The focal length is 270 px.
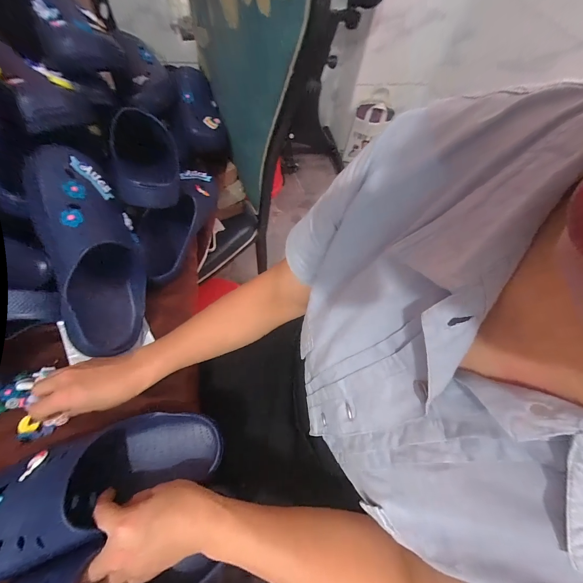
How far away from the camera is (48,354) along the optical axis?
0.42 meters

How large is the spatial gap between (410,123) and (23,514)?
0.53 meters

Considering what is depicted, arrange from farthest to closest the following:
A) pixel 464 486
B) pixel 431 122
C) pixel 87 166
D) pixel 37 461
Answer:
pixel 87 166 → pixel 37 461 → pixel 431 122 → pixel 464 486

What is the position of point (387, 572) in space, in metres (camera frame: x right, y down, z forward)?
(0.090, 0.263, 0.253)

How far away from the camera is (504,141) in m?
0.16

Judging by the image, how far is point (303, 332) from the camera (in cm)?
33.1

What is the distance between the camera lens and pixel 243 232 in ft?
2.74

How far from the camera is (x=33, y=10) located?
43.8 centimetres

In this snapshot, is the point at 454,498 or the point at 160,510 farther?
the point at 160,510

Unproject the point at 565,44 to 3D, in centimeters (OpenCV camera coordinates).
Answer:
(93.9, -84.5, 92.3)

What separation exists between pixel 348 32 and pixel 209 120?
108.0 cm

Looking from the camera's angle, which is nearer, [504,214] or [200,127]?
[504,214]

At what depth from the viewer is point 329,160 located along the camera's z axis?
1707 mm

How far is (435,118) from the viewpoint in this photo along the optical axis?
0.629 feet

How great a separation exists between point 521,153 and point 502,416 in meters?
0.14

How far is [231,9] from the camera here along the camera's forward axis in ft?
1.57

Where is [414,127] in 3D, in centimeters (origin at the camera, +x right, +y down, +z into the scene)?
(9.1, -12.2, 20.0)

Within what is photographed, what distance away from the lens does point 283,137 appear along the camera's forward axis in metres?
1.59

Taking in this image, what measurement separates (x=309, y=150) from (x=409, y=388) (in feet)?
6.16

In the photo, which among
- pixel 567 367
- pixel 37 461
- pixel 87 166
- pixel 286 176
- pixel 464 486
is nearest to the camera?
pixel 567 367

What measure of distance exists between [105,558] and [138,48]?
813 millimetres

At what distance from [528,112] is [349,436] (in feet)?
0.89

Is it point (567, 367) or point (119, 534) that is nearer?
point (567, 367)
